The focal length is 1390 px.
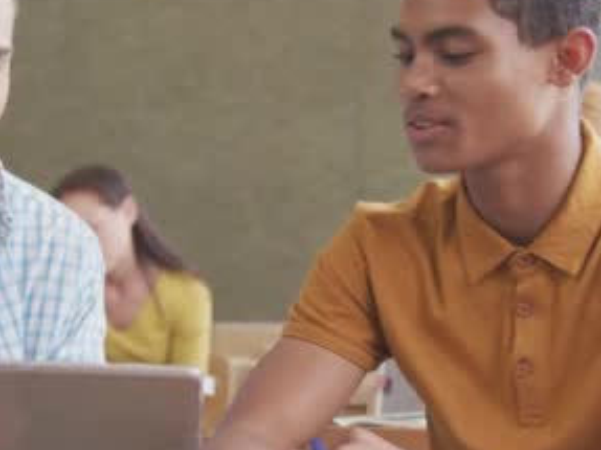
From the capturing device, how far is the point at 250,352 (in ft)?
22.0

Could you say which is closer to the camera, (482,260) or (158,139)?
(482,260)

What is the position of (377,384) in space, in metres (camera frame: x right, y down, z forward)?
(0.20, 0.42, 3.64)

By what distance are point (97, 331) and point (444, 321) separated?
0.41m

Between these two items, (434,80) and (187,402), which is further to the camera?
(434,80)

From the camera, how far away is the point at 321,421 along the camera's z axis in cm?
161

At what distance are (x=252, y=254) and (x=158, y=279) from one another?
4004 millimetres

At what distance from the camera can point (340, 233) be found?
69.5 inches

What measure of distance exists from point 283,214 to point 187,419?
7.43 metres

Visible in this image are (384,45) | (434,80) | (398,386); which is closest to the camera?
(434,80)

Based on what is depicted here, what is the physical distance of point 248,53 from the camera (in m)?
8.64

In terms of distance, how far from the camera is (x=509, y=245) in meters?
1.59

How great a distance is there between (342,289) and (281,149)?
694 centimetres

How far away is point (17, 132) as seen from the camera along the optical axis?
344 inches

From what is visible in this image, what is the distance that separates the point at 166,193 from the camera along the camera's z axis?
28.4 feet

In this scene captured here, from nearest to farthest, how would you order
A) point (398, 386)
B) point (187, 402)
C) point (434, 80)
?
point (187, 402) → point (434, 80) → point (398, 386)

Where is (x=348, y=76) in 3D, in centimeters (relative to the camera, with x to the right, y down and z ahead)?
(30, -92, 859)

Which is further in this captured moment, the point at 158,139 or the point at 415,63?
the point at 158,139

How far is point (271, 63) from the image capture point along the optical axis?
339 inches

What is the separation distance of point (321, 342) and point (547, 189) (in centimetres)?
32

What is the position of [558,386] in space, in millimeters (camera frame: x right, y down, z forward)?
(289, 181, 1561)

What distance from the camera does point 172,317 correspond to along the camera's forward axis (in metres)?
4.53

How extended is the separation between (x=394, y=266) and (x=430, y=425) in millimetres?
204
